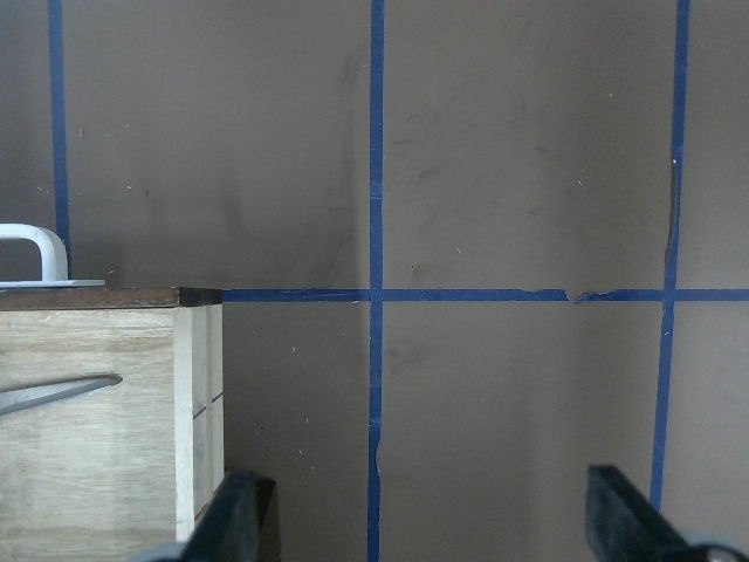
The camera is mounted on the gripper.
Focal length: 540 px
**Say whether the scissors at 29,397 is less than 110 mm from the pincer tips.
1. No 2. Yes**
1.

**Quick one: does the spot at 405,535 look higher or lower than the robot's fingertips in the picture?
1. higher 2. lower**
2.

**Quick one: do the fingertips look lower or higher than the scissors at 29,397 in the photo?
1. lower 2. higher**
1.

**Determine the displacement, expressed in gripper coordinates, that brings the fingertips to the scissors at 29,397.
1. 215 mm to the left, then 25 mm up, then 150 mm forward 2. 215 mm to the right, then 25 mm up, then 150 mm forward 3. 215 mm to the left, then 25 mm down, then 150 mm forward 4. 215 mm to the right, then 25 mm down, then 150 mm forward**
3.

